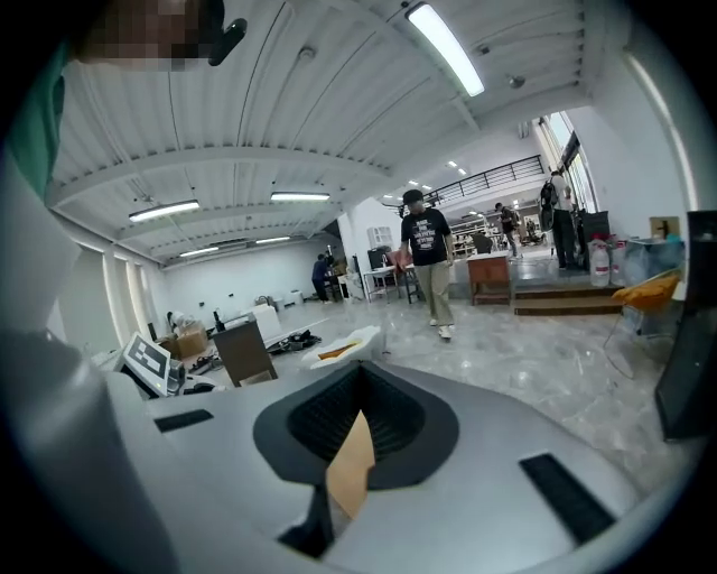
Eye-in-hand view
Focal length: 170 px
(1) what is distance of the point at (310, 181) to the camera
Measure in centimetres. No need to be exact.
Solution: Approx. 320 cm
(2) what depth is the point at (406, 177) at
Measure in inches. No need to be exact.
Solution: Approx. 133 in
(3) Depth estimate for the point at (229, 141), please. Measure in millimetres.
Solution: Approx. 1444 mm
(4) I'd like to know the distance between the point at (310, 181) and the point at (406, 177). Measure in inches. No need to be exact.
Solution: Approx. 82 in
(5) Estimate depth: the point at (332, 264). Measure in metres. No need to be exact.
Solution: Approx. 5.60 m
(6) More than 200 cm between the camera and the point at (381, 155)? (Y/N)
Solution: Y
